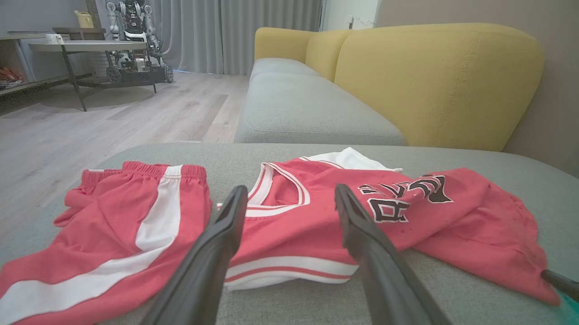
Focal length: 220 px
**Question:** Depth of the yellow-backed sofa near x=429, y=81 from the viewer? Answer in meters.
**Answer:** 0.639 meters

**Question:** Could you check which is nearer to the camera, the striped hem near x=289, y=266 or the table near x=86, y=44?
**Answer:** the striped hem

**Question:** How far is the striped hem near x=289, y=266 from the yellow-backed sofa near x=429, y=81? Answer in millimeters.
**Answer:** 689 millimeters

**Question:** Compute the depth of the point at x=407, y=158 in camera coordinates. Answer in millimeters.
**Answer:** 452 millimeters

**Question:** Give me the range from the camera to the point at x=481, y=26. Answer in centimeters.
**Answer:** 56.2 centimeters

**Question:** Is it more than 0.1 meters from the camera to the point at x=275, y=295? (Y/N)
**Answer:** Y

